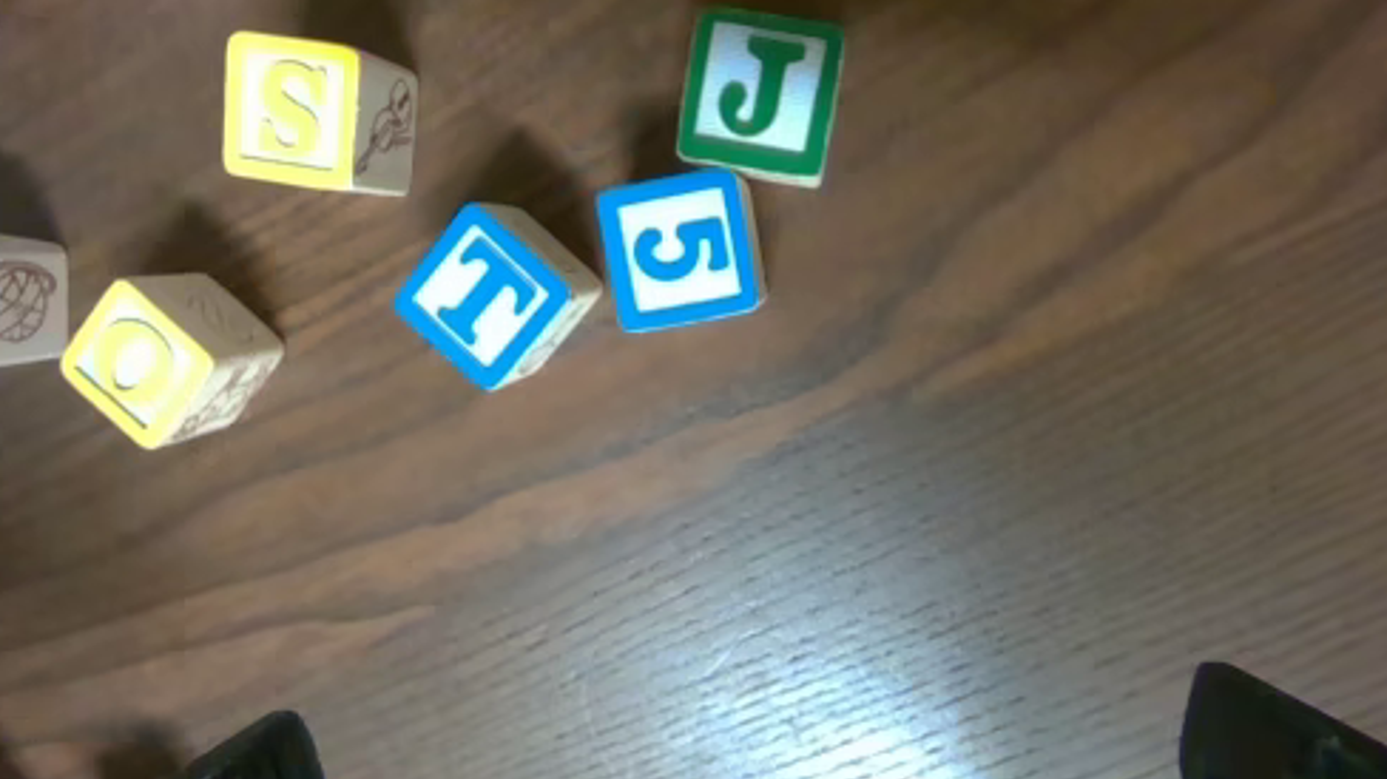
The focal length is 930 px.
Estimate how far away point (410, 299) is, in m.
0.201
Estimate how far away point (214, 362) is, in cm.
21.1
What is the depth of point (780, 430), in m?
0.228
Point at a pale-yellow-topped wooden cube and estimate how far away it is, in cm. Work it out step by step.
Location: (171, 359)
Opposite edges: (100, 299), (238, 414)
Span in pixels = sqrt((238 - 100)^2 + (414 - 299)^2) = 180 px
Actual span: about 4.1 cm
Distance from the camera = focal length * actual span / span in pixels = 930 * 4.1 / 180 = 21.2 cm
